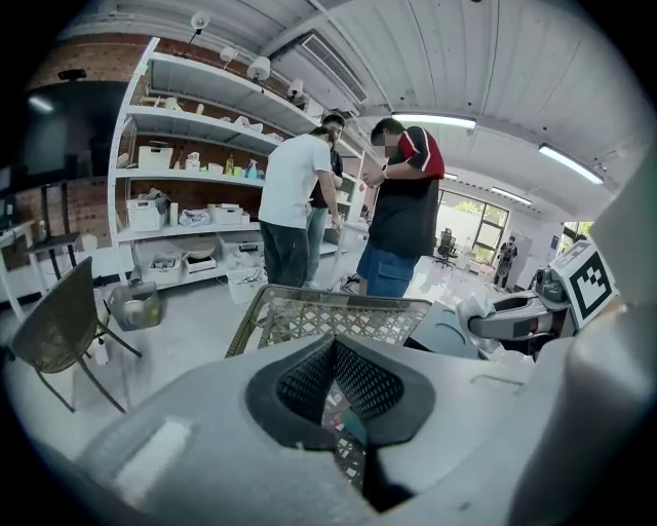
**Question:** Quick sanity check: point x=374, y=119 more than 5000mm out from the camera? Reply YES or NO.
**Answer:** NO

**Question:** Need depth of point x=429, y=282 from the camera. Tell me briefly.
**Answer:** The camera is separated from point x=429, y=282 by 274.7cm.

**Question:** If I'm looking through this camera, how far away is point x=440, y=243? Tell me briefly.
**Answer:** The camera is separated from point x=440, y=243 by 430.5cm.

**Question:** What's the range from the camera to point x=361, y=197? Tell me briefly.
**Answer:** Point x=361, y=197 has a depth from the camera of 293.2cm.

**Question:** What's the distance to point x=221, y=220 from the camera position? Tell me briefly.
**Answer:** The depth of point x=221, y=220 is 113.9cm.

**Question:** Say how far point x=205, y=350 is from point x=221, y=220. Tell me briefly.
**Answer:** As the crow flies, point x=205, y=350 to point x=221, y=220 is 100.3cm.

